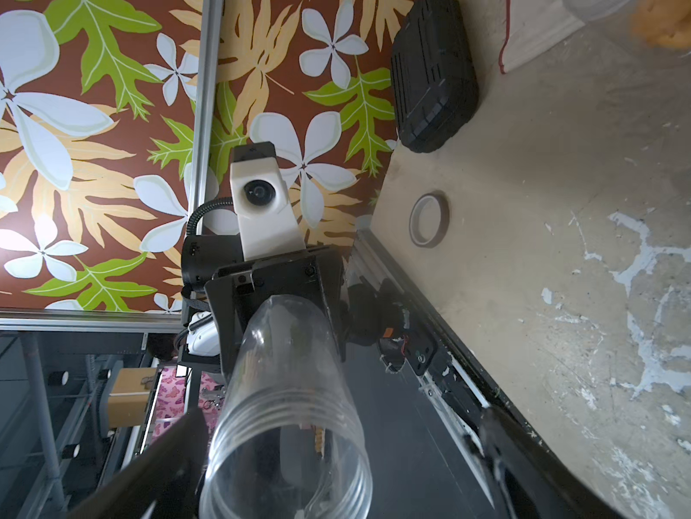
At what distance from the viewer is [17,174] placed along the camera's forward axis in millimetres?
513

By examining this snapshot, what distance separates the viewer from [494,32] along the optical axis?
1.439 feet

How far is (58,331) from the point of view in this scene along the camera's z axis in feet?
2.17

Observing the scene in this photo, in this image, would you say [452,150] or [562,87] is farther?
[452,150]

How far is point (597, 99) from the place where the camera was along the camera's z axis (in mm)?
308

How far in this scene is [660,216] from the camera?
10.08 inches

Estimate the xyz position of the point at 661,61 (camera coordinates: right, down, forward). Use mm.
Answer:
(283, -165, 264)

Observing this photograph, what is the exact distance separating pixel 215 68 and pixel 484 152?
484 mm

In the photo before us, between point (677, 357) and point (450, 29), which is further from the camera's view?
point (450, 29)

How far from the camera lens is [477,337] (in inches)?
16.46

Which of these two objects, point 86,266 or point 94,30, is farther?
point 86,266

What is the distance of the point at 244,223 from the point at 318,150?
0.52 m

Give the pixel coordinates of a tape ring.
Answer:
[429,219]

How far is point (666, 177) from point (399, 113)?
38.3 centimetres

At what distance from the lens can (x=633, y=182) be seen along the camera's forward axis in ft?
0.90

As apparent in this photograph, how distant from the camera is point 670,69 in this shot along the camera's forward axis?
0.849 ft

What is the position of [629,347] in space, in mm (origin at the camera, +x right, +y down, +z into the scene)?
(257, 74, 267)

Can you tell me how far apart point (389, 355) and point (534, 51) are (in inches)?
19.42
